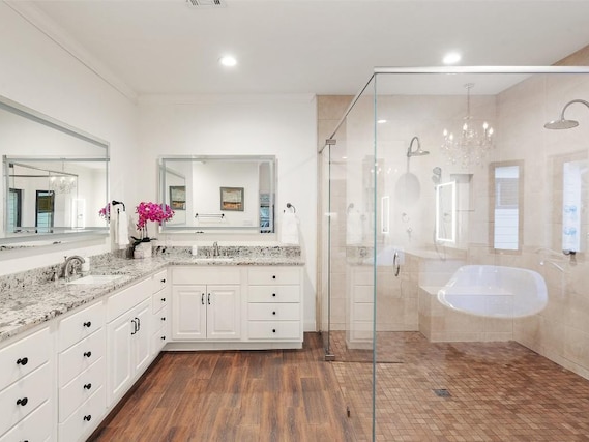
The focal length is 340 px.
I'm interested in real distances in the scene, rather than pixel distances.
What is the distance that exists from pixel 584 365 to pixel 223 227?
3141mm

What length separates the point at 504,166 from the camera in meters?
1.87

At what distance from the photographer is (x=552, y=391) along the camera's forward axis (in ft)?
5.88

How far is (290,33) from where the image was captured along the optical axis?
239 cm

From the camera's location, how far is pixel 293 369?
2.89 m

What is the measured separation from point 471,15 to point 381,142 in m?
1.12

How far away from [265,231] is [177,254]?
0.96 m

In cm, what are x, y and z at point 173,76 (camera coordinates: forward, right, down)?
(317, -111, -134)

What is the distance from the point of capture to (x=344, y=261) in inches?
105

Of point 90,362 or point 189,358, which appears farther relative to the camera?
point 189,358

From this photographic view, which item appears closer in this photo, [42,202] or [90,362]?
[90,362]

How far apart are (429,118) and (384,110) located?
0.99 ft

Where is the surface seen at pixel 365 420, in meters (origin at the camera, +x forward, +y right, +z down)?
(1.90, 0.41, 1.13)

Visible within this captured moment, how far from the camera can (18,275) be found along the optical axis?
2062mm

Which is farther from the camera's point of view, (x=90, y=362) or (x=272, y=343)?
(x=272, y=343)

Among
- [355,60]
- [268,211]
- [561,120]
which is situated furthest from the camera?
[268,211]

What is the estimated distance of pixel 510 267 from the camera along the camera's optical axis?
1.91 m

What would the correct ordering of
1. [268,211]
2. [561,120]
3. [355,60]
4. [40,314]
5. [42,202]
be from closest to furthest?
[40,314], [561,120], [42,202], [355,60], [268,211]

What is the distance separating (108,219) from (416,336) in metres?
2.72

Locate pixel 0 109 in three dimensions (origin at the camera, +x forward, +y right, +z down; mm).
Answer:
(1944, -1624, -619)

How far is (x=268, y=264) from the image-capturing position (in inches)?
126

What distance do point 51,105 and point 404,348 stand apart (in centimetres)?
276

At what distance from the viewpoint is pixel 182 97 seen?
3.68 metres
